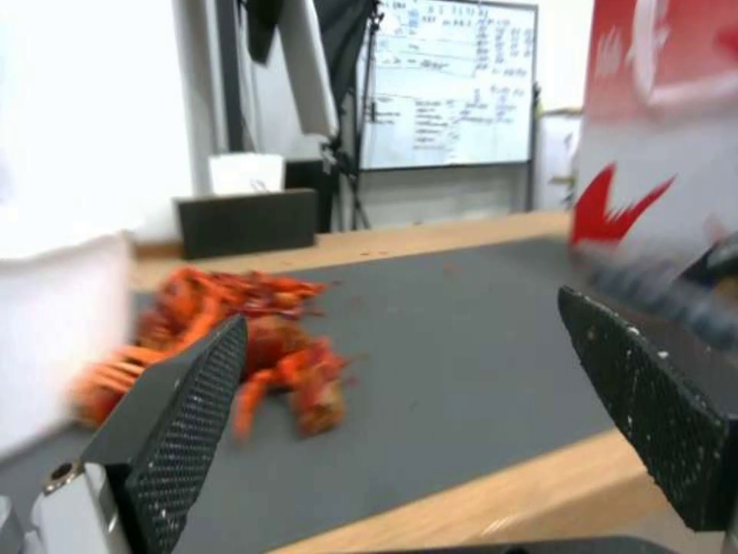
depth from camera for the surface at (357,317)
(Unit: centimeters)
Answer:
Somewhere near 36.5 cm.
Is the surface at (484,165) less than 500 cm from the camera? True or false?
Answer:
True
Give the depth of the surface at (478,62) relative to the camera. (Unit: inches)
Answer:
About 111.9 in.
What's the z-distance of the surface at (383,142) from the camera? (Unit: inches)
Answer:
The depth is 105.7 in.
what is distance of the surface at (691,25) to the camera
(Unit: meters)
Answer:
Its depth is about 0.389 m.
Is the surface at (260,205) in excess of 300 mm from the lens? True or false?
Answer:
True
